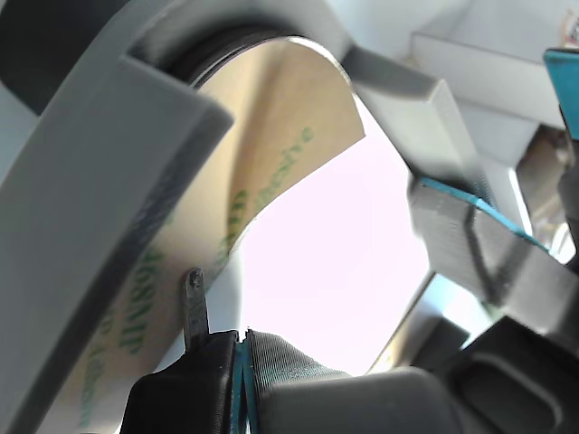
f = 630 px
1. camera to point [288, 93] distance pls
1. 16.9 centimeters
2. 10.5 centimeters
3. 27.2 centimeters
2.
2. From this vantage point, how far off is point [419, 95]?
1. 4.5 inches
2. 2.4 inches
1.
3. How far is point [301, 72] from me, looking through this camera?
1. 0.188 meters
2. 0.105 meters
2.
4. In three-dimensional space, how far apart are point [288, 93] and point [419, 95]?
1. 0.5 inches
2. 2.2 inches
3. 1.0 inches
3.
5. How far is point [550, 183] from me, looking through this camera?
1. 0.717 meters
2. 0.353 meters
2.
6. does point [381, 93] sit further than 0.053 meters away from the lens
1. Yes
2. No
1.
